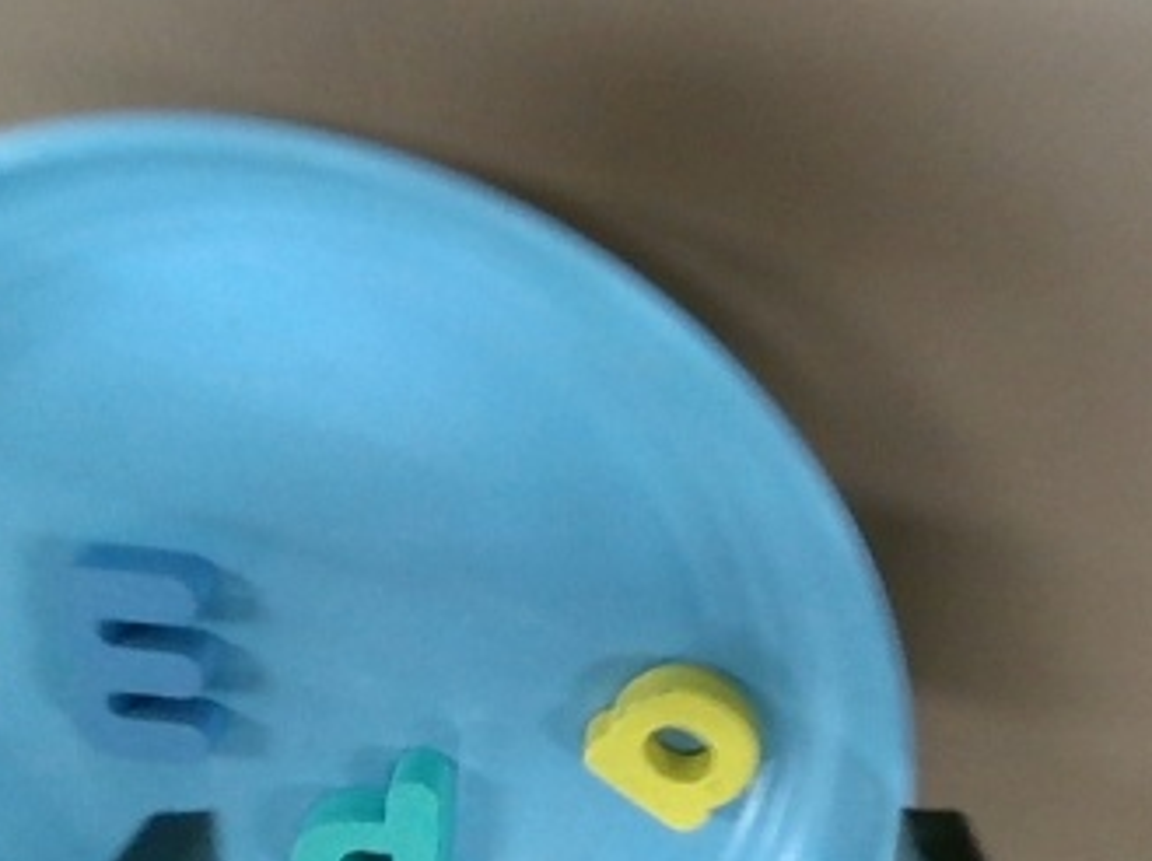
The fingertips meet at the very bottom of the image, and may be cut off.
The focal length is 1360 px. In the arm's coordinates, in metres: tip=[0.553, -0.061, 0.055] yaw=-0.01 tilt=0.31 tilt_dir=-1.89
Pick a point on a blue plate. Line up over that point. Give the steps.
Blue plate: at (474, 484)
Spot straight below the gripper: (614, 593)
Offset right in the picture ≈ -0.022 m
Offset up in the picture ≈ 0.019 m
Picture right, in the arm's axes = (cos(yaw), sin(yaw)) = (cos(-0.01), sin(-0.01)) = (1.000, -0.010)
Picture up, in the arm's axes = (-sin(yaw), cos(yaw)) = (0.010, 1.000)
Move = offset right × picture right + offset up × picture up = -0.022 × (1.000, -0.010) + 0.019 × (0.010, 1.000) = (-0.022, 0.019) m
Goal = tip + move = (0.553, -0.061) + (-0.022, 0.019) = (0.531, -0.042) m
Distance to move = √((-0.022)² + 0.019²) = 0.029 m
Lined up to begin with (within 0.02 m)? 0.029 ≥ 0.02, so no
